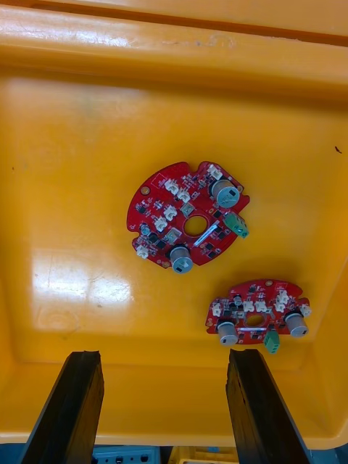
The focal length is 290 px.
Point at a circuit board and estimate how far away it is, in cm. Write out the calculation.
Location: (159, 212)
Endpoints: (127, 214), (238, 214)
Apparent size = 238 - 127 = 111 px
True size ≈ 8.4 cm
Distance from the camera = focal length × true size / apparent size = 290 × 8.4 / 111 = 21.9 cm
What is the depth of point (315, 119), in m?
0.20
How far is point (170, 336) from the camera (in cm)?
27.9
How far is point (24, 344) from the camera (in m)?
0.28
